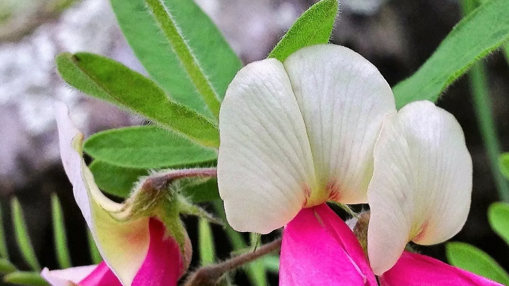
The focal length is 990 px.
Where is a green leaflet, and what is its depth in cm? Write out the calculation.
Pixel: (134, 95)
Edge pixels: (59, 55), (217, 137)
Size in the image = sqrt((217 - 59)**2 + (137 - 55)**2) = 178 px
Actual size ~ 1.8 cm
Distance from the camera = focal length * actual size / size in the image = 990 * 1.8 / 178 = 10.0 cm
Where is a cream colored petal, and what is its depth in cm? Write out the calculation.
Pixel: (102, 208)
Edge pixels: (56, 105), (134, 276)
Size in the image = sqrt((134 - 56)**2 + (276 - 105)**2) = 188 px
Actual size ~ 2.0 cm
Distance from the camera = focal length * actual size / size in the image = 990 * 2.0 / 188 = 10.5 cm
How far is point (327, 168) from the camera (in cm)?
10.4
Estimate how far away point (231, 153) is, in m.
0.10
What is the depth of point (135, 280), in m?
0.11
